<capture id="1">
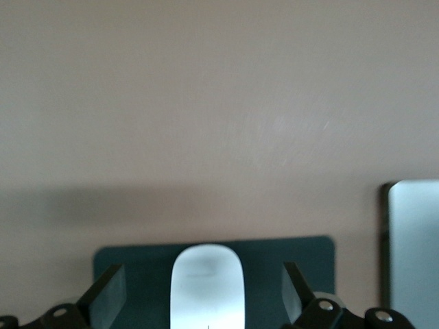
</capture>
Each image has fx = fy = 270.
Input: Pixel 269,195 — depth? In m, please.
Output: Approximately 0.229 m.
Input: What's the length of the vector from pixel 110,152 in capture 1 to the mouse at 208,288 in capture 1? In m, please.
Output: Approximately 0.131 m.
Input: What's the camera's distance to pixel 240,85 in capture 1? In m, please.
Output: Approximately 0.223 m.
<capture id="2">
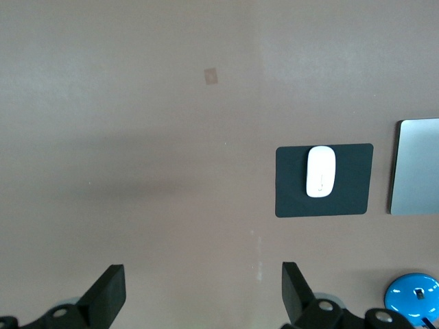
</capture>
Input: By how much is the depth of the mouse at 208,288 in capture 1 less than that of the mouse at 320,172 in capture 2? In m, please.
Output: 0.358 m.
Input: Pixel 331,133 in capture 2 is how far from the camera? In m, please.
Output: Approximately 0.554 m.
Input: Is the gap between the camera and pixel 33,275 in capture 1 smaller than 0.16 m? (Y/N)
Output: N.
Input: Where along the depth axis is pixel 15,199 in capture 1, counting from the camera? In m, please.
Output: Approximately 0.204 m.
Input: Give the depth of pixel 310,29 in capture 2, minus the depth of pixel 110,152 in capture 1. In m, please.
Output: 0.292 m.
